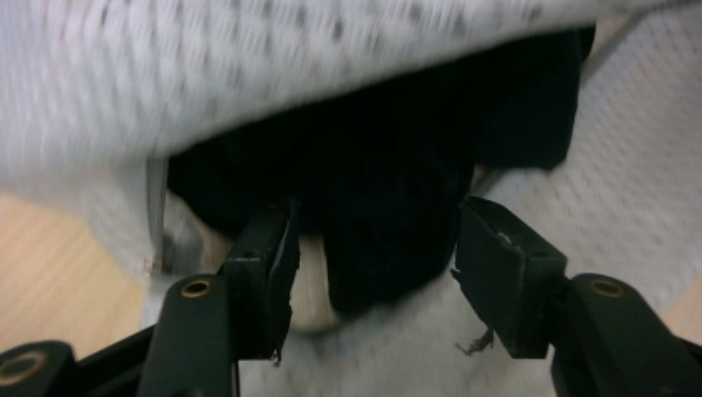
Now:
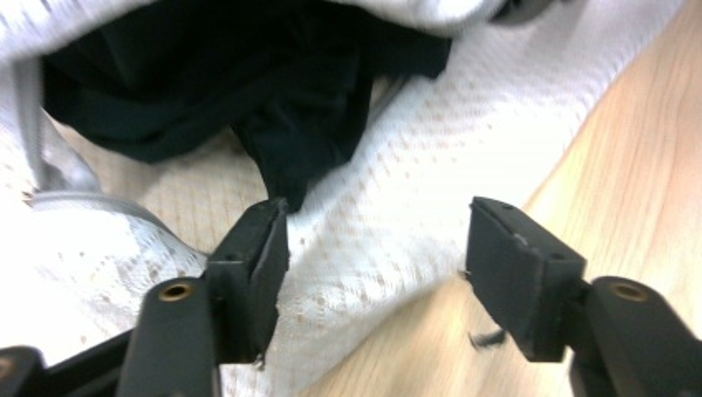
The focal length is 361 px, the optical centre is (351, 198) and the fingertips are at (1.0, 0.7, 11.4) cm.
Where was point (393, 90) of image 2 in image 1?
[501, 170]
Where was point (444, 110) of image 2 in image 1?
[555, 202]
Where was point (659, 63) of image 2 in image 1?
out of view
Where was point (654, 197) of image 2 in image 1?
out of view
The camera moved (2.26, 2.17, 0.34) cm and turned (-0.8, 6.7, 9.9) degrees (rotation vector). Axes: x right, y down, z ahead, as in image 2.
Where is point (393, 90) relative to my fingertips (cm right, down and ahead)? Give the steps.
In image 1: (501, 170)
Lens distortion: small
Without the rotation = (501, 170) rotated by (0.8, -6.7, -9.9) degrees = (447, 145)
Parallax in y = 145 − 90 = 55 px
Pixels from centre = 145 − 198 = -53 px
Depth = (focal length × move down − pixels from centre × move ahead) / parallax = (361 × 2.17 − (-53) × 0.34) / 55 = (783.37 − (-18.02)) / 55 = 801.39 / 55 = 14.6 cm
Right of the camera = (x − centre x) × depth / focal length = (393 − 351) × 14.6 / 361 = 1.7 cm
Down from the camera = (y − centre y) × depth / focal length = (90 − 198) × 14.6 / 361 = -4.4 cm
Offset = (right, down, depth) − fingertips = (1.7, -4.4, 14.6) − (1.0, 0.7, 11.4) = (0.7, -5.1, 3.2) cm
Between the fingers? no
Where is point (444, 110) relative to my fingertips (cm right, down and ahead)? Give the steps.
In image 1: (555, 202)
Lens distortion: small
Without the rotation = (555, 202) rotated by (0.8, -6.7, -9.9) degrees = (500, 167)
Parallax in y = 167 − 110 = 57 px
Pixels from centre = 167 − 198 = -31 px
Depth = (focal length × move down − pixels from centre × move ahead) / parallax = (361 × 2.17 − (-31) × 0.34) / 57 = (783.37 − (-10.54)) / 57 = 793.91 / 57 = 13.9 cm
Right of the camera = (x − centre x) × depth / focal length = (444 − 351) × 13.9 / 361 = 3.6 cm
Down from the camera = (y − centre y) × depth / focal length = (110 − 198) × 13.9 / 361 = -3.4 cm
Offset = (right, down, depth) − fingertips = (3.6, -3.4, 13.9) − (1.0, 0.7, 11.4) = (2.6, -4.1, 2.5) cm
Between the fingers? no
